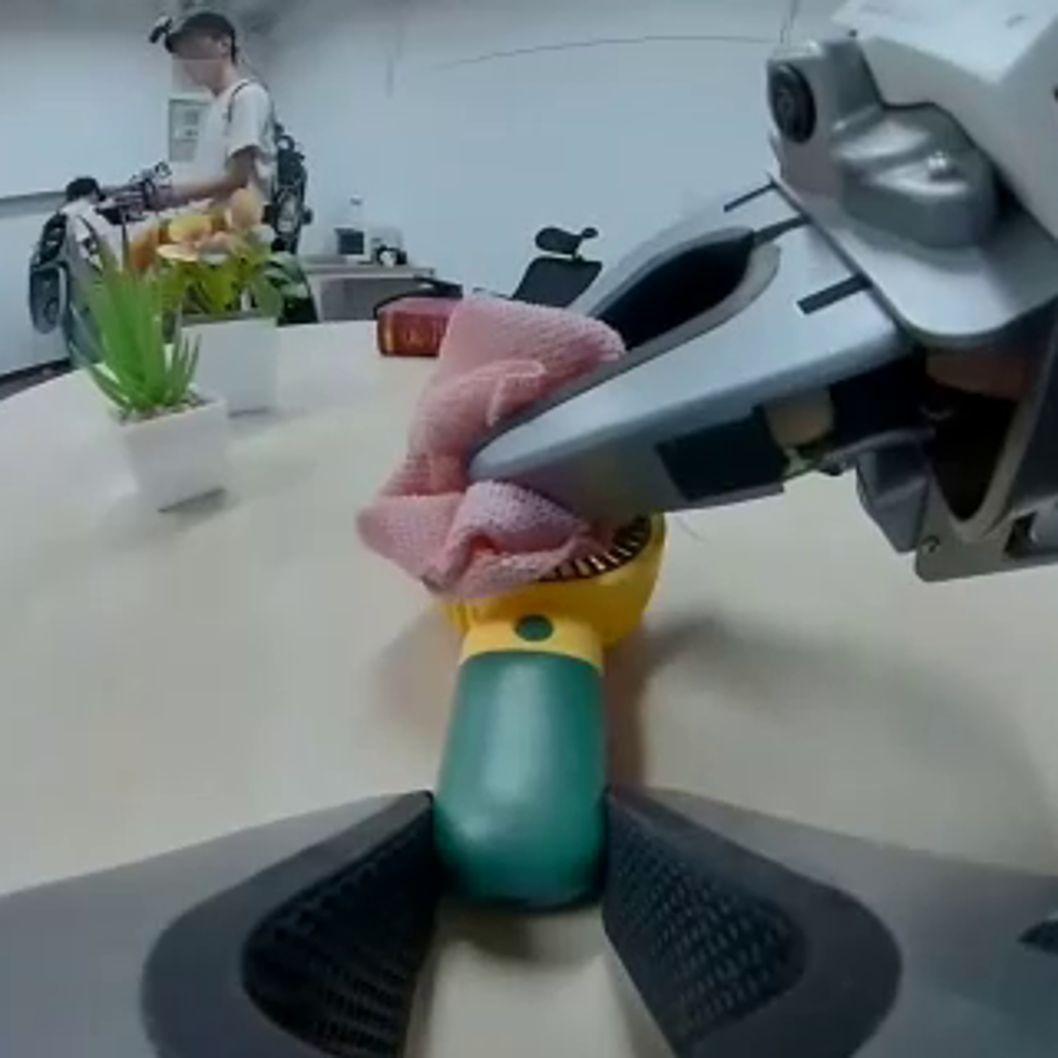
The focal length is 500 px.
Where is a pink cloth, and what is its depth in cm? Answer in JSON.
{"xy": [464, 537], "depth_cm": 11.8}
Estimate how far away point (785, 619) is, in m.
0.193
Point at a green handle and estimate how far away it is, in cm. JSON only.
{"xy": [524, 768], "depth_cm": 9.9}
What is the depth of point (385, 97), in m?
2.847
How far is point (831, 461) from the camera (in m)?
0.097
